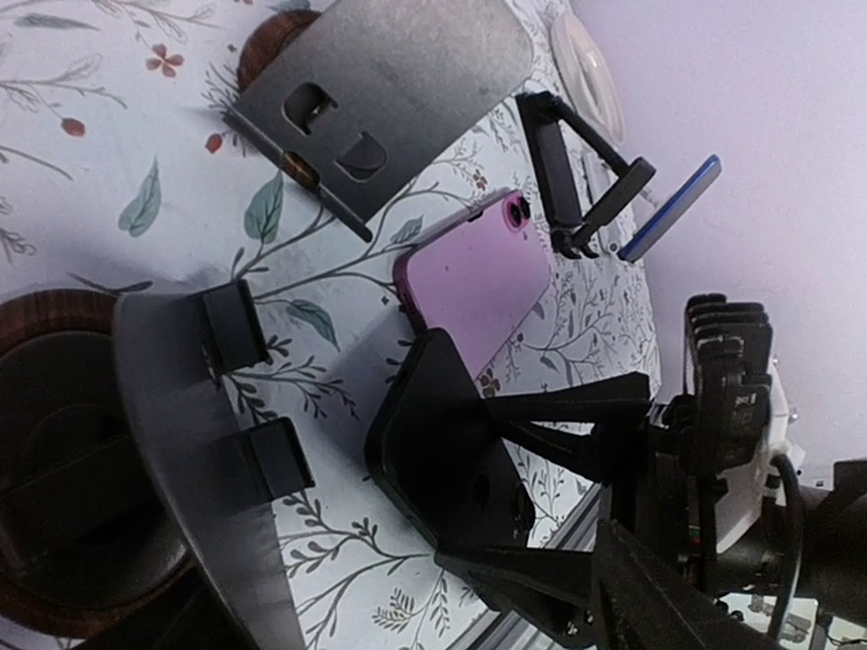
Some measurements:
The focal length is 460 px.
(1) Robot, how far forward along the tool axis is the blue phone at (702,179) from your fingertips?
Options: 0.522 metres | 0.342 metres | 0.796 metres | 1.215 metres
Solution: 0.342 metres
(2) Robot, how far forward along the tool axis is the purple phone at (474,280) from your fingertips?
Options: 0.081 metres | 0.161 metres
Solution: 0.161 metres
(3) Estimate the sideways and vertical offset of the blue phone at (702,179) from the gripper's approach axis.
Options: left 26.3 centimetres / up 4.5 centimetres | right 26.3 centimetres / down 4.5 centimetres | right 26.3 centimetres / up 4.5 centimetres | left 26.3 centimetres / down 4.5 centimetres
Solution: right 26.3 centimetres / up 4.5 centimetres
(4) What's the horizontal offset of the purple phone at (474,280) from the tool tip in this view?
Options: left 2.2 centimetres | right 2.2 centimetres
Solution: right 2.2 centimetres
